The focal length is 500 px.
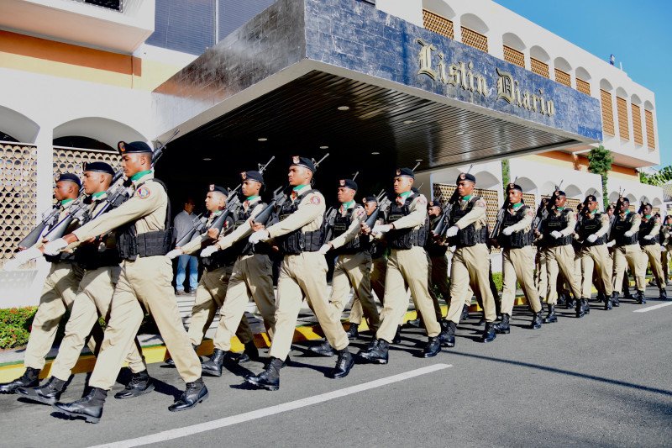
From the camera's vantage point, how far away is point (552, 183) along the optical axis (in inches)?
790

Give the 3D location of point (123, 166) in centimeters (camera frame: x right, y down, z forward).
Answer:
(-181, -49, 427)

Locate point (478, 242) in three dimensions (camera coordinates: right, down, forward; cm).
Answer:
(186, 24, 657)

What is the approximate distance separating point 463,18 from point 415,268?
13.6 meters

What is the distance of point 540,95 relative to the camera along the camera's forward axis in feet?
34.8

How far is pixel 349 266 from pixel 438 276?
6.69 ft

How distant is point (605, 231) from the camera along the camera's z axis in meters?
8.89

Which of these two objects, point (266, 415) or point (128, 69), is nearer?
point (266, 415)

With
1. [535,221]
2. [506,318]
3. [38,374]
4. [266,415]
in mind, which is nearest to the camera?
[266,415]

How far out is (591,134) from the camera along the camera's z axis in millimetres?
12008

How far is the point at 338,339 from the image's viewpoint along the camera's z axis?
480 centimetres

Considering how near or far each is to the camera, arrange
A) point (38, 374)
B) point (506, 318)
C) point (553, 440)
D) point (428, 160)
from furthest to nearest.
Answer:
1. point (428, 160)
2. point (506, 318)
3. point (38, 374)
4. point (553, 440)

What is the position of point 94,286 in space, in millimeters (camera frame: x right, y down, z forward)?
(-2103, 541, 4379)

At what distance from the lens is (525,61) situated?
18688 millimetres

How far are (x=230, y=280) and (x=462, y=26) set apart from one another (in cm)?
1410

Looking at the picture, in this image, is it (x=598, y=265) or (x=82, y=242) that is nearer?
(x=82, y=242)

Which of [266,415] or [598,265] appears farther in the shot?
[598,265]

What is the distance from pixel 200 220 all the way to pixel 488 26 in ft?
47.9

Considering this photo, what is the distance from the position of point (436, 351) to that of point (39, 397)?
3.81m

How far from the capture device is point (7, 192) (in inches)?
343

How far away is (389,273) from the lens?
18.4 ft

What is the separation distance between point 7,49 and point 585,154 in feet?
72.9

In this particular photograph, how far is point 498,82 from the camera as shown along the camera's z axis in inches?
383
